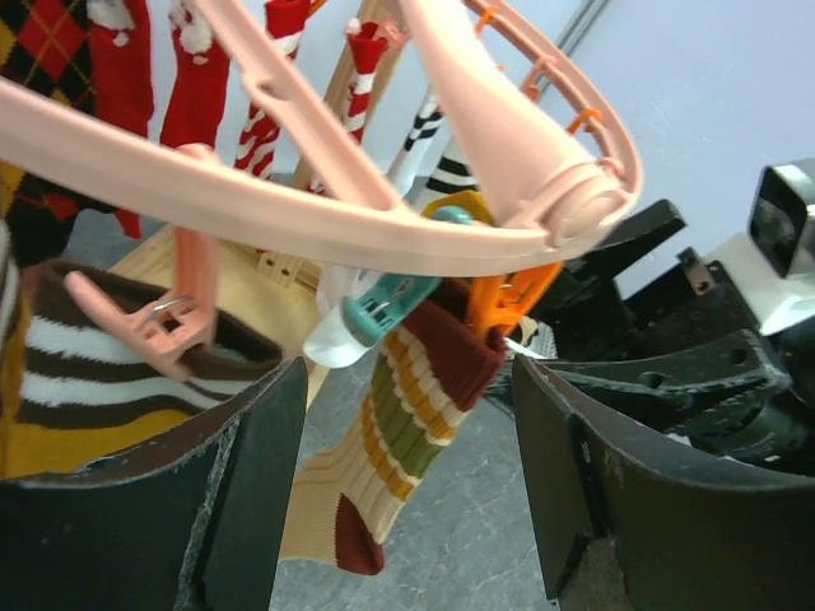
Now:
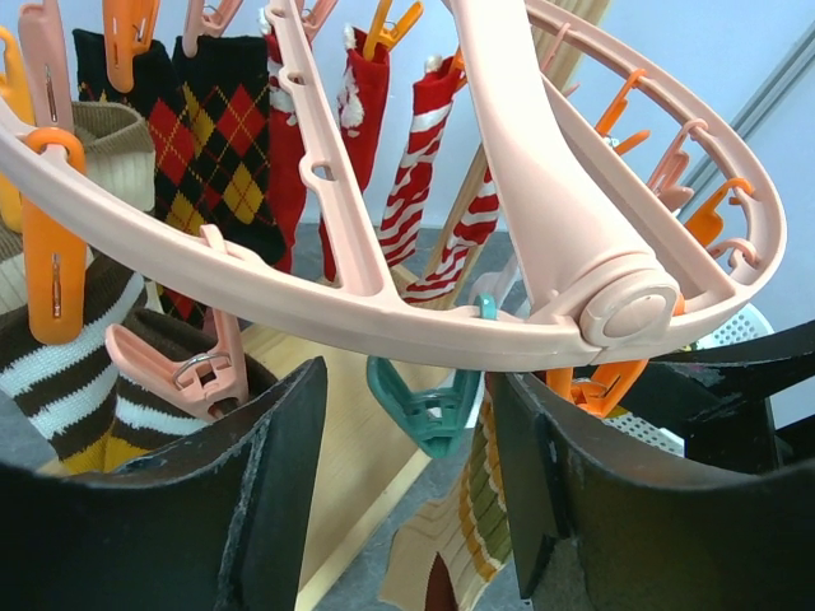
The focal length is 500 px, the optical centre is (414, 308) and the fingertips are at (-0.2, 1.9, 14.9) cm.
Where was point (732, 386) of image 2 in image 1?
[591, 269]
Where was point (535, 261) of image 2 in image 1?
[496, 176]
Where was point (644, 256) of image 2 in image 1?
[594, 166]
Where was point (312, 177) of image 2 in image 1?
[261, 95]
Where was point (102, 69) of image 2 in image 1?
out of view
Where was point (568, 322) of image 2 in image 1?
[540, 226]
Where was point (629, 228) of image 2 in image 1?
[576, 143]
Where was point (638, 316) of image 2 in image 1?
[588, 217]
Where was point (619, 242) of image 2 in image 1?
[573, 155]
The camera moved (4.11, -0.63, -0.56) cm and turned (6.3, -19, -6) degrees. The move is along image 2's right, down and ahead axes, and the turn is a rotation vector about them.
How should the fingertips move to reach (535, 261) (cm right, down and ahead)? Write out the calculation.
In image 1: (496, 176)
Lens distortion: small
Corrected for the turn = (496, 176) rotated by (-6.3, 19, 6) degrees = (691, 241)
Disparity in x = 691 - 535 = 156 px
Pixels from centre = 691 - 414 = 277 px
Depth = (focal length * move right - pixels from centre * move ahead) / disparity = (500 * 4.11 - 277 * (-0.56)) / 156 = (2055 - (-155.12)) / 156 = 2210.12 / 156 = 14.2 cm
Right of the camera = (x - centre x) * depth / focal length = (535 - 414) * 14.2 / 500 = 3.4 cm
Down from the camera = (y - centre y) * depth / focal length = (261 - 308) * 14.2 / 500 = -1.3 cm
From the fingertips = (right, down, depth) - fingertips = (3.4, -1.3, 14.2) - (-0.2, 1.9, 14.9) = (3.6, -3.2, -0.7) cm
Would the fingertips close on that exact spot? no
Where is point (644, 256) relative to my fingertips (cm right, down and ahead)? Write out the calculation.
In image 1: (594, 166)
Lens distortion: small
Corrected for the turn = (594, 166) rotated by (-6.3, 19, 6) degrees = (822, 234)
Disparity in x = 822 - 644 = 178 px
Pixels from centre = 822 - 414 = 408 px
Depth = (focal length * move right - pixels from centre * move ahead) / disparity = (500 * 4.11 - 408 * (-0.56)) / 178 = (2055 - (-228.48)) / 178 = 2283.48 / 178 = 12.8 cm
Right of the camera = (x - centre x) * depth / focal length = (644 - 414) * 12.8 / 500 = 5.9 cm
Down from the camera = (y - centre y) * depth / focal length = (256 - 308) * 12.8 / 500 = -1.3 cm
From the fingertips = (right, down, depth) - fingertips = (5.9, -1.3, 12.8) - (-0.2, 1.9, 14.9) = (6.1, -3.2, -2.1) cm
Would the fingertips close on that exact spot? no
